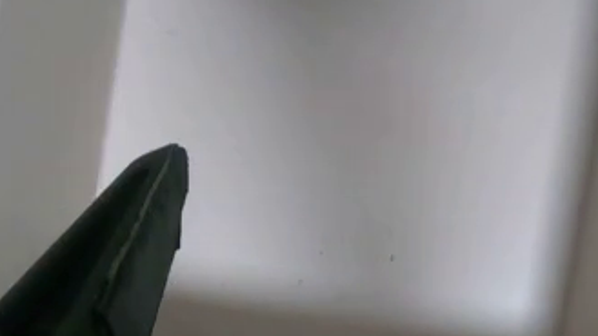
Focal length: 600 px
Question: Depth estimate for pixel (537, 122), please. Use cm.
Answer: 37.3

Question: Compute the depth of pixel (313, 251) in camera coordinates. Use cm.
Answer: 40.7

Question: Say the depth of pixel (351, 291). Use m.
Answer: 0.405

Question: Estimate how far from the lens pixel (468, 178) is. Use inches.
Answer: 15.3

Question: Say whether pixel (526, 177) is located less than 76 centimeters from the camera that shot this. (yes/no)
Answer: yes

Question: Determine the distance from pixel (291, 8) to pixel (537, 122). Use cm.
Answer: 17.8

